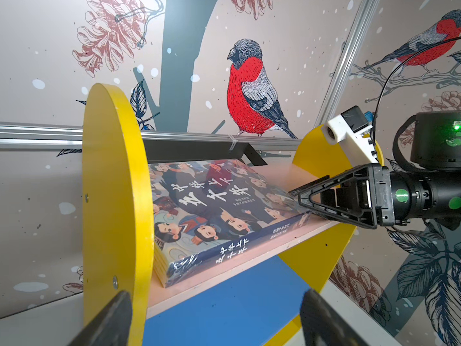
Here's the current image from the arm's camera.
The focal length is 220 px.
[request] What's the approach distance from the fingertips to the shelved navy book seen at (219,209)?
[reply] roughly 0.155 metres
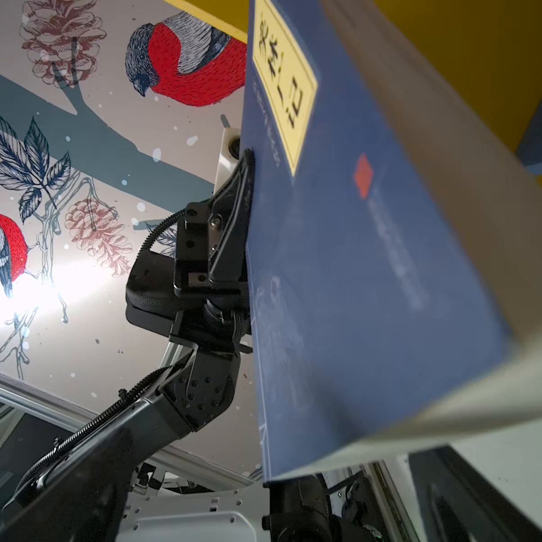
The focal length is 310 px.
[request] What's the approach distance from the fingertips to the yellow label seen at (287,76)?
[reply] roughly 0.054 metres
